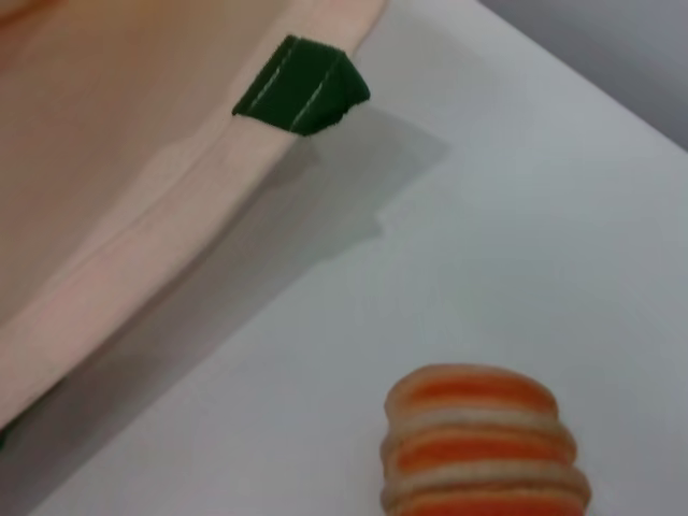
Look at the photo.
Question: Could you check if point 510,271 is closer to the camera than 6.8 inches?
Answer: No

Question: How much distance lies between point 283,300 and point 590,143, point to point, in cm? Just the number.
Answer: 18.6

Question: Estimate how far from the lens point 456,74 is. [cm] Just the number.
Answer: 37.3

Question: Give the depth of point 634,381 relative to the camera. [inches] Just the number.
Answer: 11.0

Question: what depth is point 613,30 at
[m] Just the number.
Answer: 0.389

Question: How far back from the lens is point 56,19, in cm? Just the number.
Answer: 32.3

